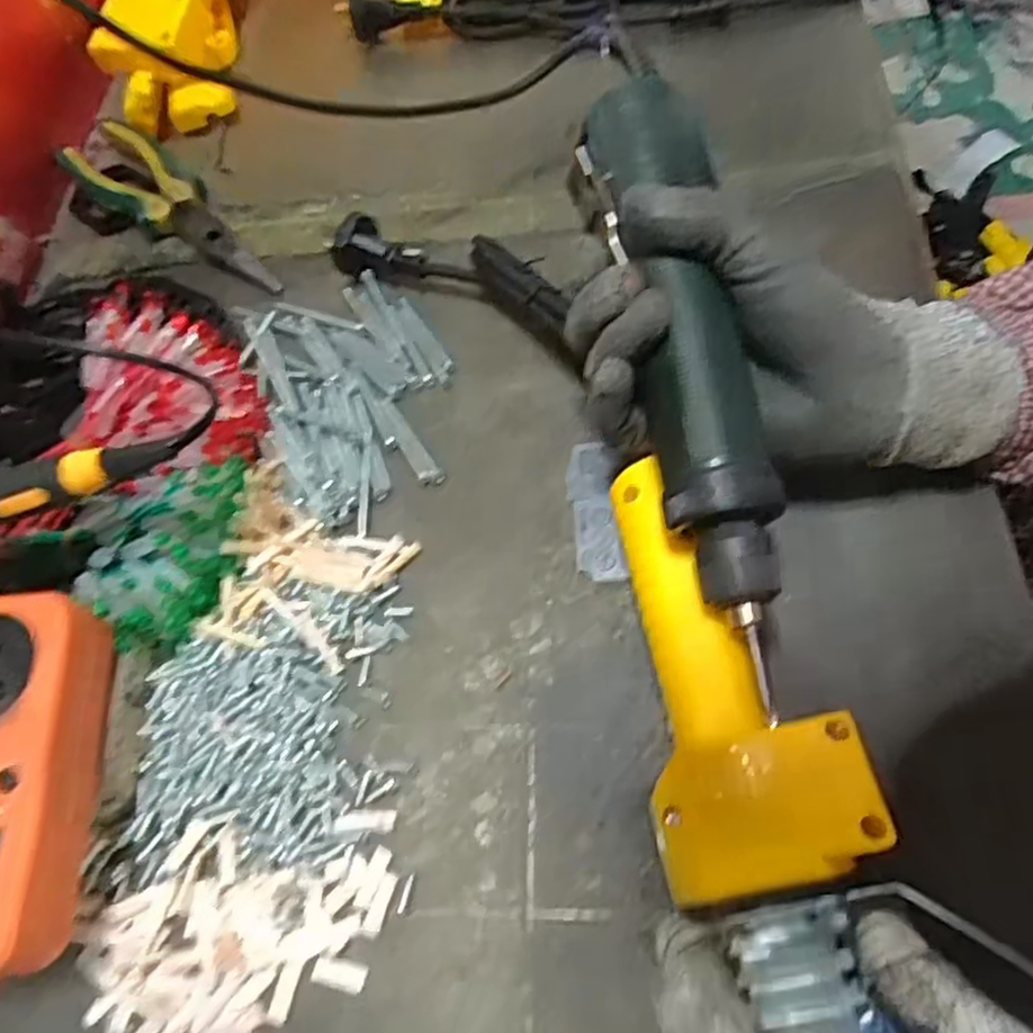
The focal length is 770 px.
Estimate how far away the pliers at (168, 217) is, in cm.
46.6
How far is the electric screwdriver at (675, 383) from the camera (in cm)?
28.9
